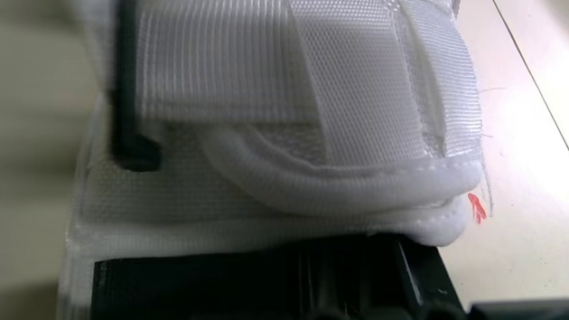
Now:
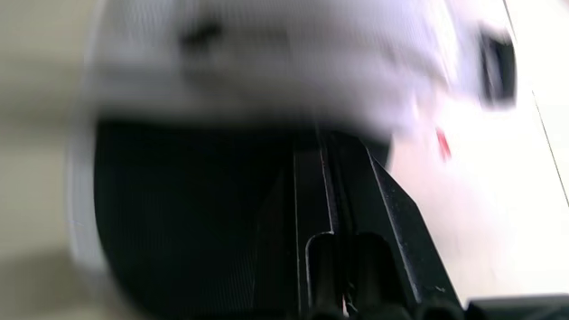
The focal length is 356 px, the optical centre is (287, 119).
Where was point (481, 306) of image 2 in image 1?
on the gripper
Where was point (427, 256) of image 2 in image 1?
on the gripper
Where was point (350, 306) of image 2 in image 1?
on the gripper
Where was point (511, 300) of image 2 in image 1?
on the gripper
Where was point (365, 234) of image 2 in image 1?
on the gripper
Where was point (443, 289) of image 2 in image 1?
on the gripper
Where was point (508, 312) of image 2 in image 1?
on the gripper
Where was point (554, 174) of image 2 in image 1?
out of view
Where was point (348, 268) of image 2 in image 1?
on the gripper
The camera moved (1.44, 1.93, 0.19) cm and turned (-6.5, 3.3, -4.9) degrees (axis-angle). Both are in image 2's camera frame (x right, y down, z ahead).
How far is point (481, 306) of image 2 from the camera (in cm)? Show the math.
Same point in image 1: it moves with the camera, so can't triangulate
Estimated depth ~ 5.3 cm
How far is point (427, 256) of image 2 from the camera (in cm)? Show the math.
Same point in image 1: it moves with the camera, so can't triangulate
Estimated depth ~ 5.9 cm
